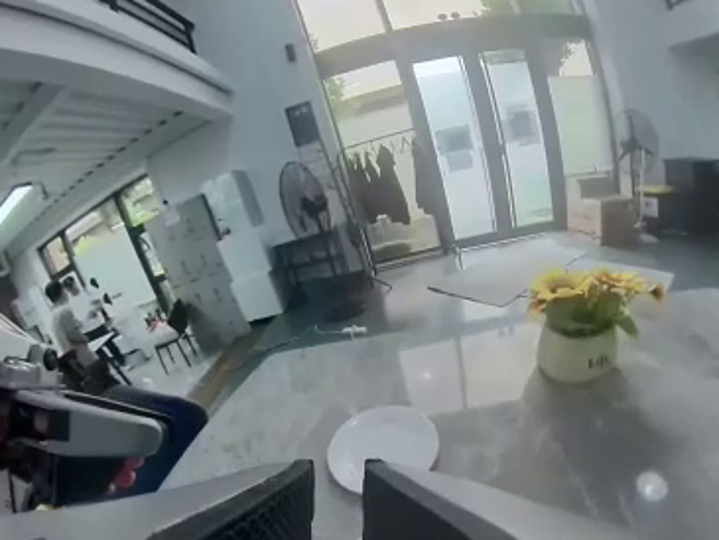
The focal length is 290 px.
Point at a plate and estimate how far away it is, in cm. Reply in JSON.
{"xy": [383, 432], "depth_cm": 42.4}
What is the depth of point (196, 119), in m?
2.808
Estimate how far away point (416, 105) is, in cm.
291.2
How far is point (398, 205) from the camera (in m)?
2.960
